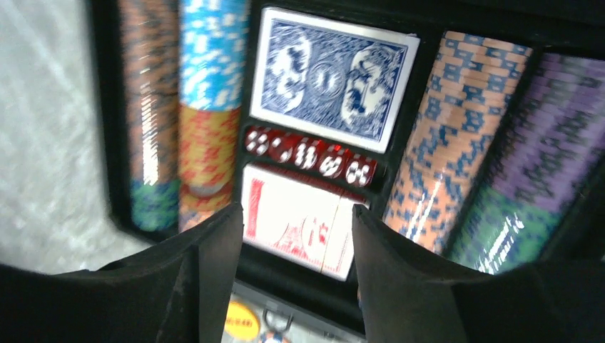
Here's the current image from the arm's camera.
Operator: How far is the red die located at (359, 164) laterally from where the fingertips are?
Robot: 0.038 m to the right.
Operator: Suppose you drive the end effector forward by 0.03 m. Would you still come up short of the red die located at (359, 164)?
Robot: yep
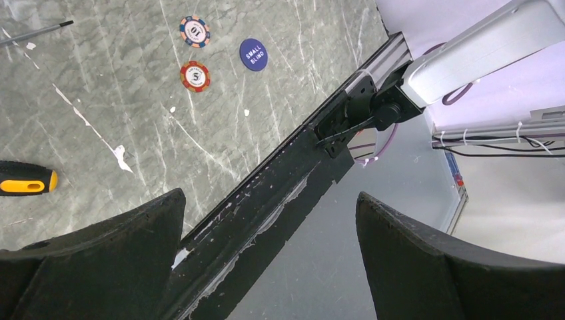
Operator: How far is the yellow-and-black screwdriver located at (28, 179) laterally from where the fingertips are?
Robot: 0.218 m to the left.
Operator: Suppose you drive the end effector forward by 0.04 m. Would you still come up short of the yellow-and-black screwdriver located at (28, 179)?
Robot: yep
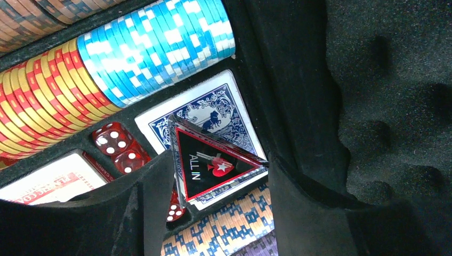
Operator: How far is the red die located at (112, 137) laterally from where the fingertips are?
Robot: 0.064 m to the left.
